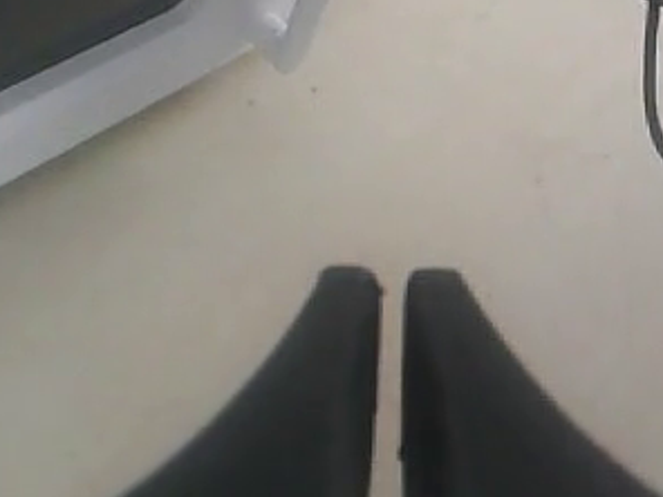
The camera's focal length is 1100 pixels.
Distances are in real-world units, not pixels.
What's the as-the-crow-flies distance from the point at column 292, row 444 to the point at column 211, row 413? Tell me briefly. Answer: I'd say 45 cm.
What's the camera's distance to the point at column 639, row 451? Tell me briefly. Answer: Maybe 57 cm.
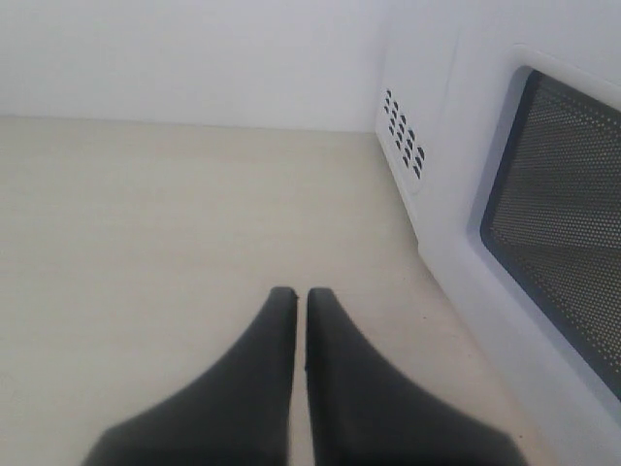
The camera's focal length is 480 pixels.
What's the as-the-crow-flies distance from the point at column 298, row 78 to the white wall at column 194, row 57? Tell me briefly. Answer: I'd say 13 cm.
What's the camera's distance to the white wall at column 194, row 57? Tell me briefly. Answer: Maybe 59 cm.
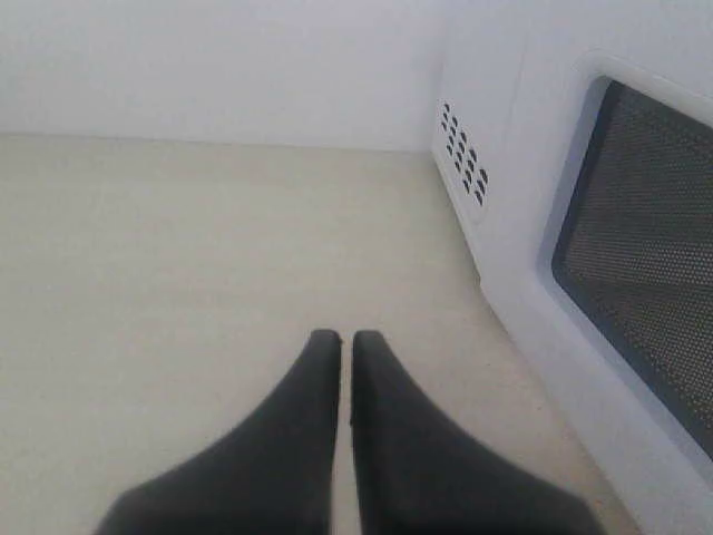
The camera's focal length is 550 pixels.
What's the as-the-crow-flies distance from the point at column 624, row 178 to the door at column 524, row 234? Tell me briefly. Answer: I'd say 10 cm.
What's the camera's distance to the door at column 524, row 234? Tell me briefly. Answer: Maybe 37 cm.
